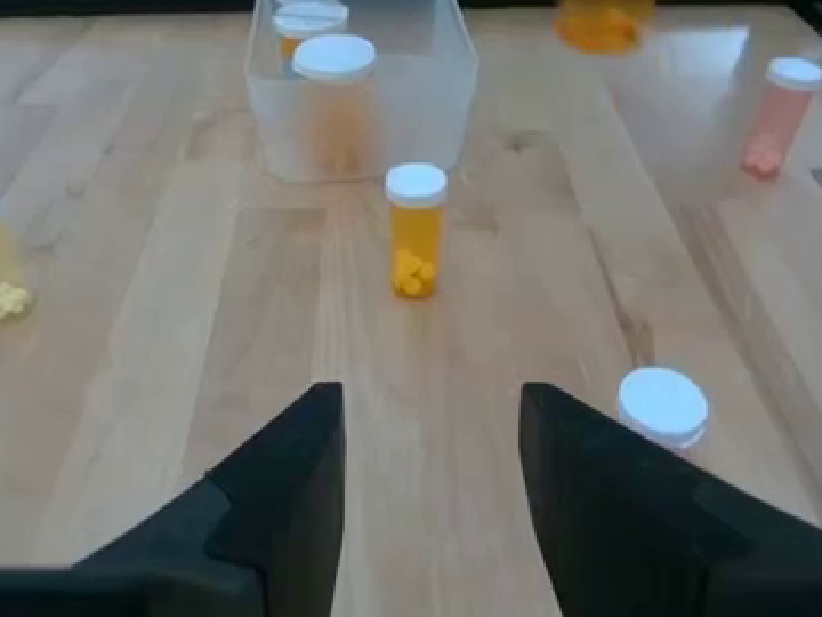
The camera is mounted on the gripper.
### Which of the small pinkish white-capped pill bottle at (798, 76) or the medicine bottle at (416, 181) would a wiper moving downward from the image's top border reach sooner?
The small pinkish white-capped pill bottle.

### Would pushing the small pinkish white-capped pill bottle at (798, 76) to the right, as seen from the camera, move it toward the medicine bottle at (416, 181)?
No.

### To find the medicine bottle at (416, 181) in the image after spotting the small pinkish white-capped pill bottle at (798, 76), should I look left or right?
Left.

### Turn the image a quarter turn anticlockwise: which of the small pinkish white-capped pill bottle at (798, 76) or the medicine bottle at (416, 181) is then nearer the left-hand edge?
The small pinkish white-capped pill bottle.

